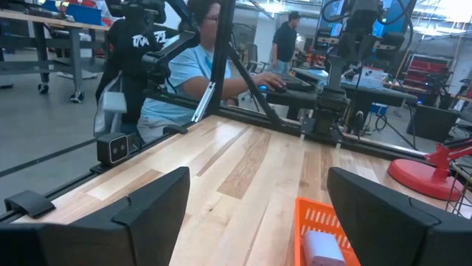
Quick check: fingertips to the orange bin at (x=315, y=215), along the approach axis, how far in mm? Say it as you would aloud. one hundred sixty-six millimetres
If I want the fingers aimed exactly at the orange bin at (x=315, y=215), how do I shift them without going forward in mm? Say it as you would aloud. right: ninety-five millimetres / down: one hundred fifty-eight millimetres
